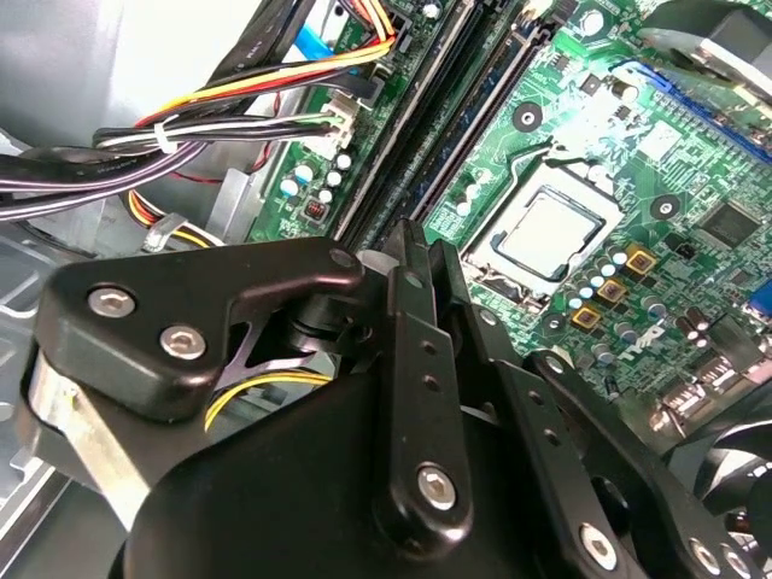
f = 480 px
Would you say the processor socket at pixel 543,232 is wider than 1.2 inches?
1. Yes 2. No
1. Yes
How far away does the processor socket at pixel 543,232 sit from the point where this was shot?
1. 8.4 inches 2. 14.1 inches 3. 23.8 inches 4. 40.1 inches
1. 8.4 inches
